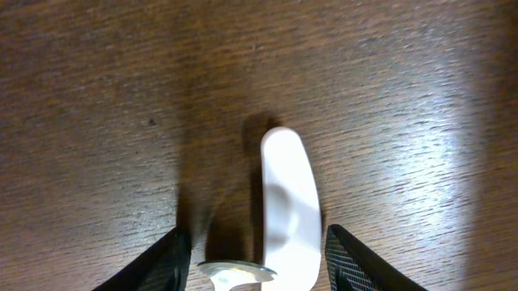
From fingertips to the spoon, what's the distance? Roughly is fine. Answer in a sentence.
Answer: Measured from the fingertips, the spoon is 17 mm away.
